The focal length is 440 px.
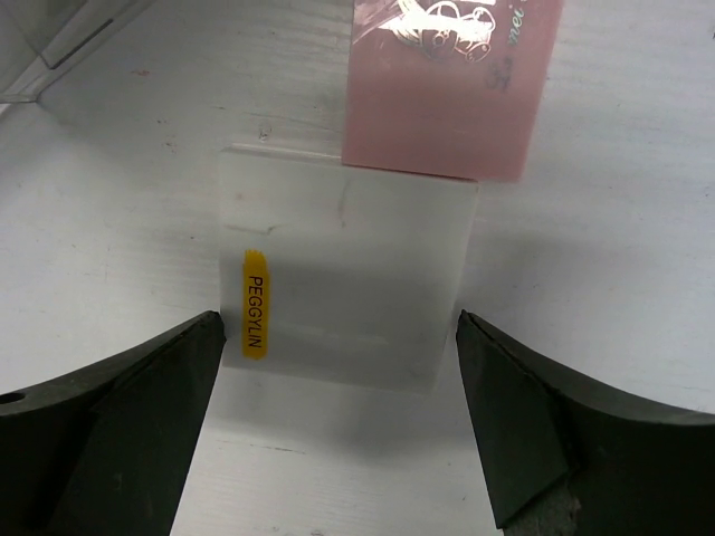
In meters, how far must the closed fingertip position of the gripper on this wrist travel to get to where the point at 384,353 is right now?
0.023

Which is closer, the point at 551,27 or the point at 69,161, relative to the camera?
the point at 551,27

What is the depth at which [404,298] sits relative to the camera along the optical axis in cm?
15.1

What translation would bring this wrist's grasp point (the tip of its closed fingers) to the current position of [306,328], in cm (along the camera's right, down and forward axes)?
(-1.2, 0.3, 1.0)

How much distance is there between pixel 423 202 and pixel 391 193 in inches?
0.42

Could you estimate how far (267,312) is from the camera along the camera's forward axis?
15.8 centimetres

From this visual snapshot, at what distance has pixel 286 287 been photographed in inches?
6.03

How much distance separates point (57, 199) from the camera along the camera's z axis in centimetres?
14.7

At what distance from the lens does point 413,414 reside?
0.171m

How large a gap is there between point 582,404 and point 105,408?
86 millimetres

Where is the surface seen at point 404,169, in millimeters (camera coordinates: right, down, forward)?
(14, -32, 134)

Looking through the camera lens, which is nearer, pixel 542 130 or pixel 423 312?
pixel 542 130

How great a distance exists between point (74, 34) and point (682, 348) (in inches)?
8.62

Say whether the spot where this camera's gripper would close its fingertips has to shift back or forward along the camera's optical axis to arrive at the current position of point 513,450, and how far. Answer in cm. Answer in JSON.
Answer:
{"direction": "back", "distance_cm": 5.0}

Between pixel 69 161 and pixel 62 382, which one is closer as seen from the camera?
pixel 62 382

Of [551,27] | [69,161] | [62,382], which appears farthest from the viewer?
[69,161]

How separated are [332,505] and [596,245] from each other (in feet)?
0.503

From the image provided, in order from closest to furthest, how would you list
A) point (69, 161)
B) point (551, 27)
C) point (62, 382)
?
point (62, 382) < point (551, 27) < point (69, 161)

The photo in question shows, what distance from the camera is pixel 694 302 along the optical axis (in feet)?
0.469

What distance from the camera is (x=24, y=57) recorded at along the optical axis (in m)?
0.130

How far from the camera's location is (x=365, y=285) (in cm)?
15.1

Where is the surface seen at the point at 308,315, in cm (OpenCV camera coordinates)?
(-1.8, 1.5, 15.7)

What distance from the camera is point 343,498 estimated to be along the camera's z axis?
19.3cm

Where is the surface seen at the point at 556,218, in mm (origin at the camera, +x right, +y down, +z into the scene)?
(62, -18, 136)

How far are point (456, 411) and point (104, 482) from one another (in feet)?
0.403

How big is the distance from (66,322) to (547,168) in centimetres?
18.1

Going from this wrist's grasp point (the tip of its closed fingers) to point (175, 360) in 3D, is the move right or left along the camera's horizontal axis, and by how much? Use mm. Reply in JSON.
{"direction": "left", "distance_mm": 41}
